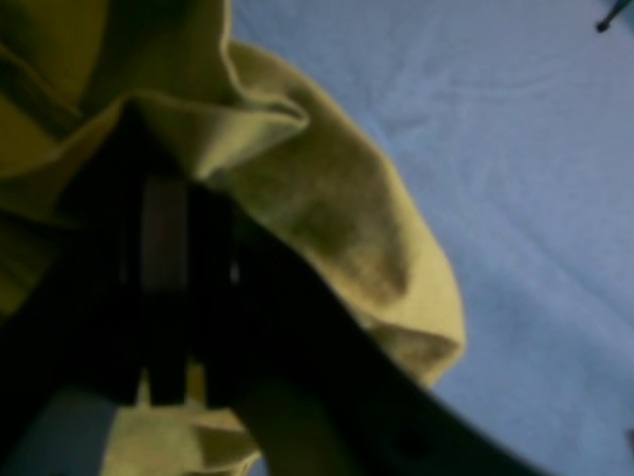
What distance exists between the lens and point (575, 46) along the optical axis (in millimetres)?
347

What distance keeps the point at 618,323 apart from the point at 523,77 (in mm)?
145

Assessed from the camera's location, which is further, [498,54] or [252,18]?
[498,54]

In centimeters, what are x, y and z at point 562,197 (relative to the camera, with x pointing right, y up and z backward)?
(12.4, 2.1, -33.0)

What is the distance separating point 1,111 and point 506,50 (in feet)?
0.843

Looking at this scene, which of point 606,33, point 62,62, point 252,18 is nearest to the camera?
point 62,62

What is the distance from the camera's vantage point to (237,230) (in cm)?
9.3

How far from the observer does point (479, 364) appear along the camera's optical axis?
0.931ft

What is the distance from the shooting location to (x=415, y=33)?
275 mm

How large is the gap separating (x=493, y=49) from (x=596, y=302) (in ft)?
0.480

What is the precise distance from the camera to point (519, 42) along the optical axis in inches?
12.55

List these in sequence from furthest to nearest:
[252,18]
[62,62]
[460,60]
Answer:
[460,60], [252,18], [62,62]

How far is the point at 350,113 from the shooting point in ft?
0.816

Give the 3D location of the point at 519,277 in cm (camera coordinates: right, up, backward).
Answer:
(9.6, -1.9, -30.5)

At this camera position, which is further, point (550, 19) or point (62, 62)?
point (550, 19)

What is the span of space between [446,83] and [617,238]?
0.145 m

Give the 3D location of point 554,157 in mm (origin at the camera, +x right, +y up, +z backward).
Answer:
(119, 42, -328)

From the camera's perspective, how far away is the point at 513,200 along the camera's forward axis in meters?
0.307

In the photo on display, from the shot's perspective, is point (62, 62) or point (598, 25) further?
point (598, 25)

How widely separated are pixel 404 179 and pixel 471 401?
0.107 m

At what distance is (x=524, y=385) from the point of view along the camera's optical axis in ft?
0.990

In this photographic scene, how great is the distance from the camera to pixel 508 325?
0.298m

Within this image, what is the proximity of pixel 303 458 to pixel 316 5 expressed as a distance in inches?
8.32
